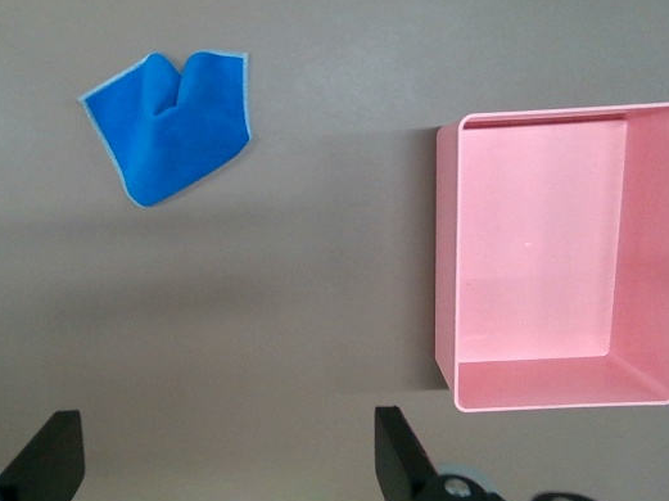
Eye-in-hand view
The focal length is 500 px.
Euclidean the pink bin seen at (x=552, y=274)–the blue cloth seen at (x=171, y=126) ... 49.4 cm
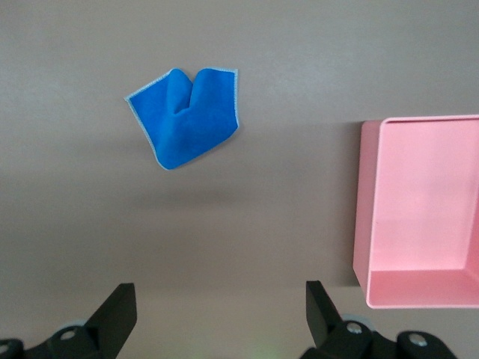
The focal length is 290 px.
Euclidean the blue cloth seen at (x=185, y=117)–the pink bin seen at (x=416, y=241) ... 49.8 cm
